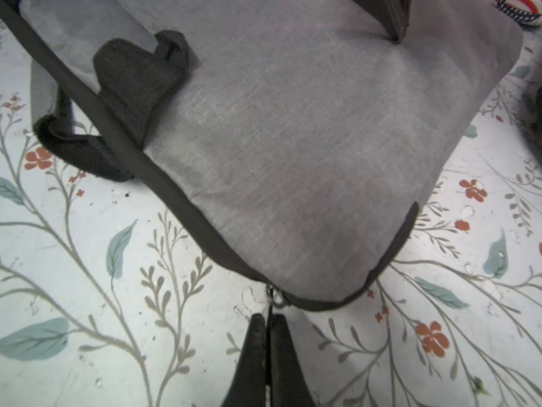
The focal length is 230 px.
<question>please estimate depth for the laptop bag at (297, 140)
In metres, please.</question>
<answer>0.117</answer>
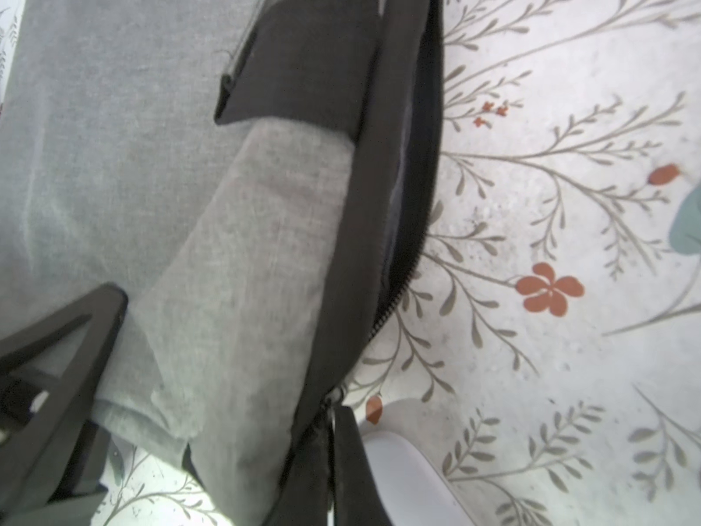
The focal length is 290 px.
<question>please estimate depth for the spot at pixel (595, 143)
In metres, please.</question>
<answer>0.112</answer>
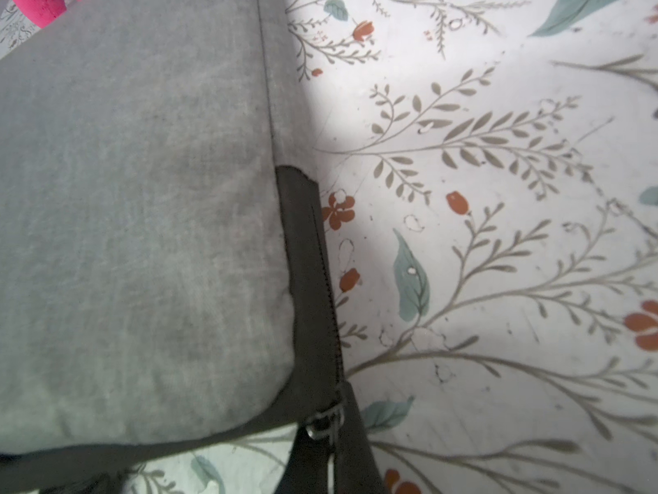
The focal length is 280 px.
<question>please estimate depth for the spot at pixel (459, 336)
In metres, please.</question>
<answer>0.092</answer>
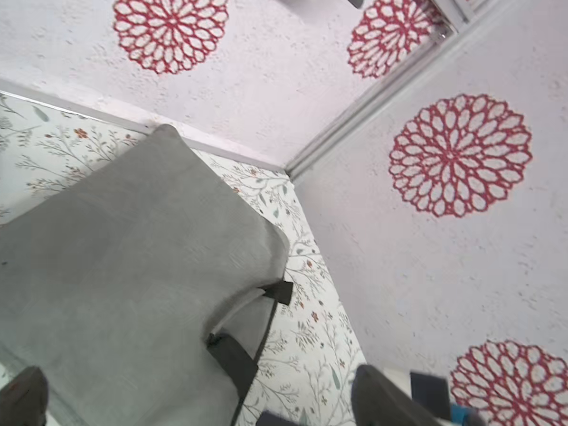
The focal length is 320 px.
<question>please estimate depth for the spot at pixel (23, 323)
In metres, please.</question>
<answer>0.231</answer>
